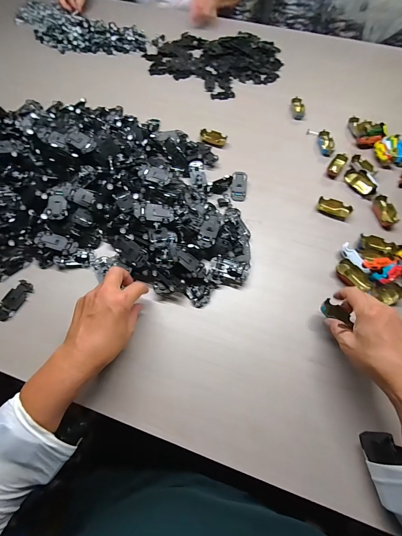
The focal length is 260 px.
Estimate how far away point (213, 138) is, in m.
0.59
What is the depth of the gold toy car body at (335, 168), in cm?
57.0
